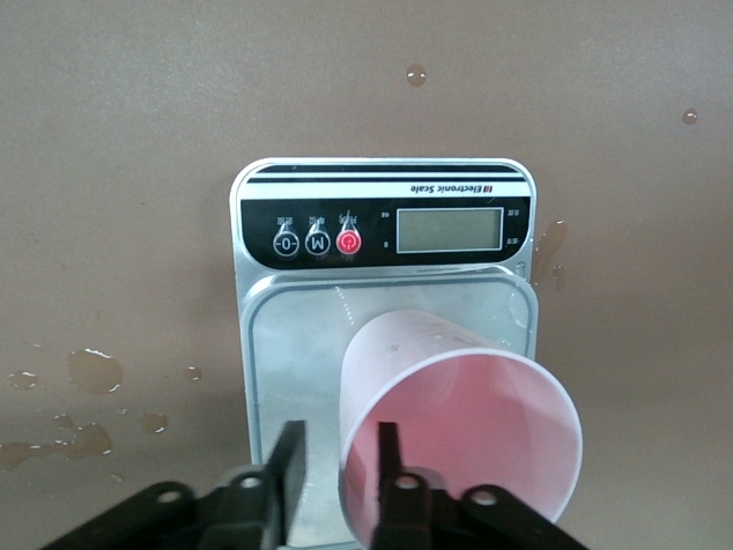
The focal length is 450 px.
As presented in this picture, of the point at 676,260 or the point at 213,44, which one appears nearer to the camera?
the point at 213,44

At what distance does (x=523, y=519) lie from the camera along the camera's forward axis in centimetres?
10.0

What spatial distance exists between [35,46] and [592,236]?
289 mm

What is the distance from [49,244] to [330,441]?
0.537ft

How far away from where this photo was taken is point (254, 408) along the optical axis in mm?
212

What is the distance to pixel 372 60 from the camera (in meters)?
0.215

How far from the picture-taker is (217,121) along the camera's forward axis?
8.29 inches

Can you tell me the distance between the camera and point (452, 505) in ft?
0.375

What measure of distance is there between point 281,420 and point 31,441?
5.28 inches

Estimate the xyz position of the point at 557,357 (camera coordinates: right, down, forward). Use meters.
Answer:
(0.117, 0.050, 0.271)

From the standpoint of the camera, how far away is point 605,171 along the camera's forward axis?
248mm

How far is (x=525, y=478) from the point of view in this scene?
0.557 feet

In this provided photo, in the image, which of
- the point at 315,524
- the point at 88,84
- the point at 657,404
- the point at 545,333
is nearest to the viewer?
the point at 88,84

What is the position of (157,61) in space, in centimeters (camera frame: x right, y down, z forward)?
(-9.4, -9.6, 20.1)

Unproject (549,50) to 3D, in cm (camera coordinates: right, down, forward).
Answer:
(9.4, -11.5, 22.8)

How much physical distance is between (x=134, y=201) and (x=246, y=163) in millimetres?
56

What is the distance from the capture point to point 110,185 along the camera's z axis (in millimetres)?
209

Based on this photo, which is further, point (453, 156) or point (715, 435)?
point (715, 435)

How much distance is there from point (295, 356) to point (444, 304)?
75mm

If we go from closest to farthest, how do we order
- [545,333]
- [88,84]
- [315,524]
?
[88,84] < [315,524] < [545,333]

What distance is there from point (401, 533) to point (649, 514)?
0.315m

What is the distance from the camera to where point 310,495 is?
225mm

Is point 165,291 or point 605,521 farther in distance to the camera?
point 605,521
